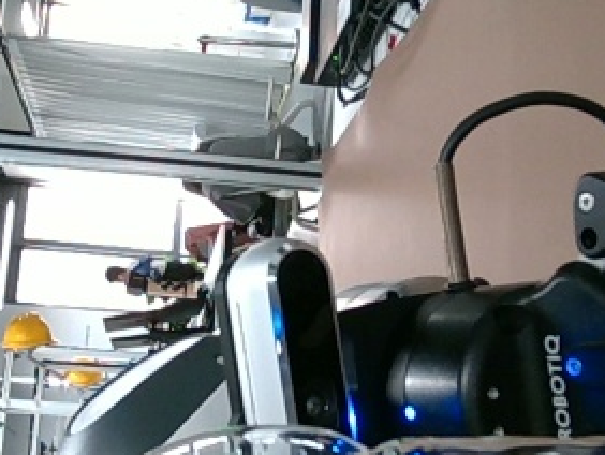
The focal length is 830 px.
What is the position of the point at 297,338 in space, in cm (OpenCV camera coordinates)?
(-0.2, 3.4, 24.9)

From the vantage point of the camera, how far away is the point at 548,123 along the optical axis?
584mm

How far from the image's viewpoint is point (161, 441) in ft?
1.112

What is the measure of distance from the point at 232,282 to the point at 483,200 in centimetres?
46.4

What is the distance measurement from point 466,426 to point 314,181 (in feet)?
3.819

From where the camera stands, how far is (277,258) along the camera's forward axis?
0.248 meters

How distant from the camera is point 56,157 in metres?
1.347

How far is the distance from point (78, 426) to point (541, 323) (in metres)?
0.214

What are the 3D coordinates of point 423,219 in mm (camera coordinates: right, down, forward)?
(123, -6, 845)

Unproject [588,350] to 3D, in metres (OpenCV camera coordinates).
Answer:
(0.082, 0.035, 0.234)

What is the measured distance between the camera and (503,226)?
25.39 inches

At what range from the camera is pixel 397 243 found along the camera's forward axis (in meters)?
0.925

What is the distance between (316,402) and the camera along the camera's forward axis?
253 millimetres

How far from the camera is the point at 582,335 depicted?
0.236 meters

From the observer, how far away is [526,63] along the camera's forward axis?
0.634 m

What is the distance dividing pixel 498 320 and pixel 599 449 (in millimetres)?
52
